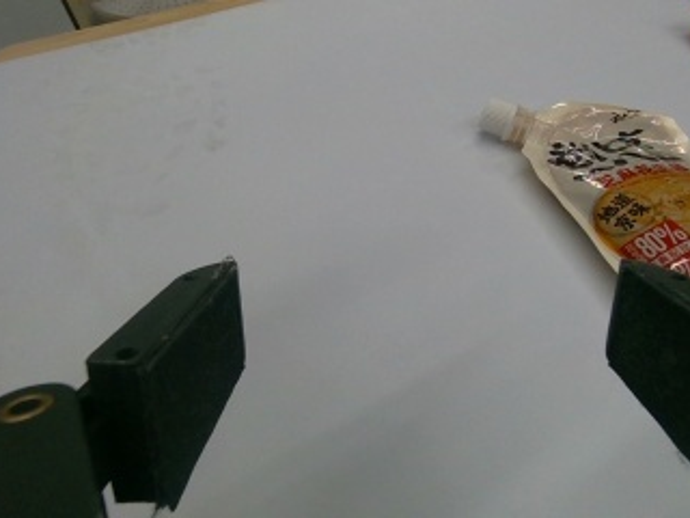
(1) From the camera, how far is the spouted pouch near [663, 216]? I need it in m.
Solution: 0.180 m
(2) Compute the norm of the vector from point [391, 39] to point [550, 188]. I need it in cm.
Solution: 19.3 cm
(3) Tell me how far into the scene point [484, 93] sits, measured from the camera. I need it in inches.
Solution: 11.3 in
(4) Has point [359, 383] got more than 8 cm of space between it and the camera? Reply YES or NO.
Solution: YES
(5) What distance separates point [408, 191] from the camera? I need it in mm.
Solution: 234 mm
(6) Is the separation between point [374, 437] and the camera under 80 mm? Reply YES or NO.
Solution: NO
